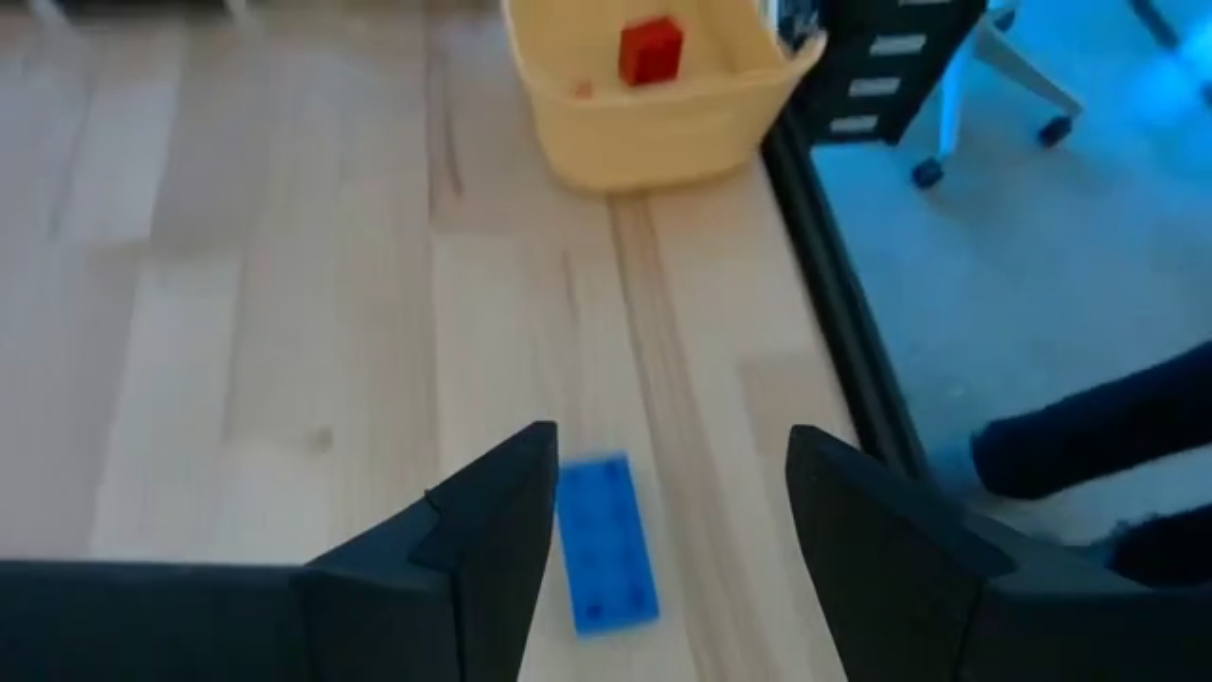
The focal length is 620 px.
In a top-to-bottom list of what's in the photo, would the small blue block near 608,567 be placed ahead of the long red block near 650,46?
No
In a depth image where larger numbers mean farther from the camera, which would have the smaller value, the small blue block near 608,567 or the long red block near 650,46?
The small blue block
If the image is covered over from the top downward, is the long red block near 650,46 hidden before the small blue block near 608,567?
Yes
